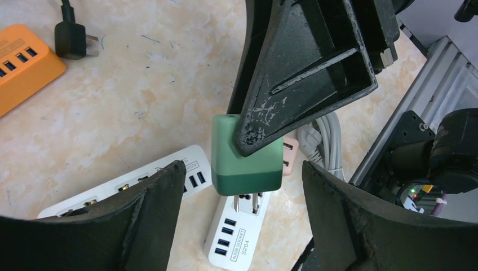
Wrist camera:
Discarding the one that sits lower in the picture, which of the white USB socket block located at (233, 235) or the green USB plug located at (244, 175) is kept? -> the green USB plug
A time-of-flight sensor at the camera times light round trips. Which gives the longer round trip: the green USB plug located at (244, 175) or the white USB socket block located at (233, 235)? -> the white USB socket block
